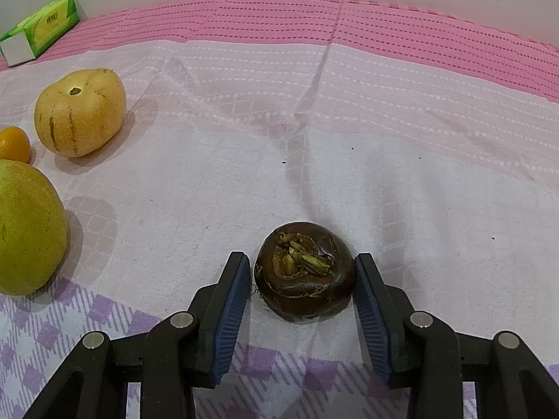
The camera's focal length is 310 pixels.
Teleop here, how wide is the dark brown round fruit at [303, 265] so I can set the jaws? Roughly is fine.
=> Roughly 0.04 m.
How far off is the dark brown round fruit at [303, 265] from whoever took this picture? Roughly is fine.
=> Roughly 0.10 m.
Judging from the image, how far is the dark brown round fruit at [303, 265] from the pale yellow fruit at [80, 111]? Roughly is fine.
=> Roughly 0.15 m.
